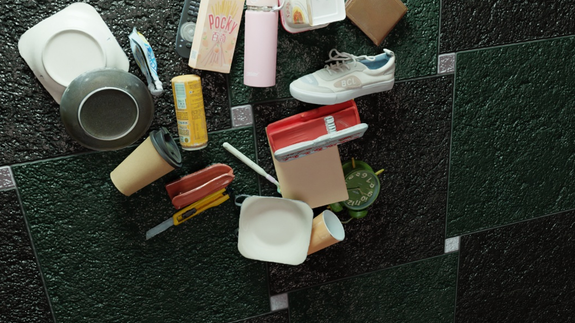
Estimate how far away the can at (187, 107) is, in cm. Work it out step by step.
Edges: (184, 74), (195, 150)
Real span parallel to the image plane ~ 15.4 cm
Span in pixels = sqrt((195 - 184)**2 + (150 - 74)**2) = 77 px
Focal length ~ 500 px
Distance = focal length * real span / span in pixels = 500 * 15.4 / 77 = 100.0 cm
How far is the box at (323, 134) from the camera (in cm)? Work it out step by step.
Edges: (269, 145), (358, 116)
Real span parallel to the image plane ~ 19.7 cm
Span in pixels = sqrt((358 - 269)**2 + (145 - 116)**2) = 94 px
Distance = focal length * real span / span in pixels = 500 * 19.7 / 94 = 104.8 cm
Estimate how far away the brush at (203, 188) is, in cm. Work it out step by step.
Edges: (170, 198), (232, 169)
Real span parallel to the image plane ~ 14.7 cm
Span in pixels = sqrt((232 - 170)**2 + (198 - 169)**2) = 68 px
Distance = focal length * real span / span in pixels = 500 * 14.7 / 68 = 108.1 cm
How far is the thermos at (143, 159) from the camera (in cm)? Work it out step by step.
Edges: (111, 181), (176, 144)
Real span parallel to the image plane ~ 15.2 cm
Span in pixels = sqrt((176 - 111)**2 + (181 - 144)**2) = 75 px
Distance = focal length * real span / span in pixels = 500 * 15.2 / 75 = 101.3 cm
